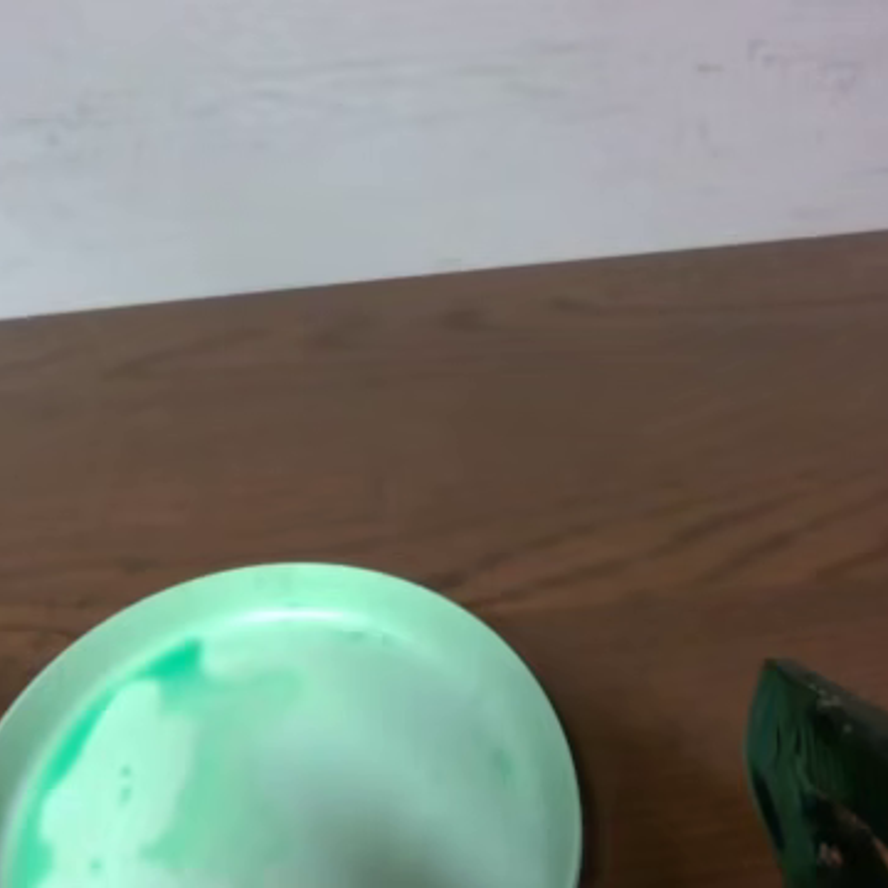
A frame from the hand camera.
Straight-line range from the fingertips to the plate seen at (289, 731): 19.8 centimeters.
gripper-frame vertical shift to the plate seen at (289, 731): 13.8 centimeters down.
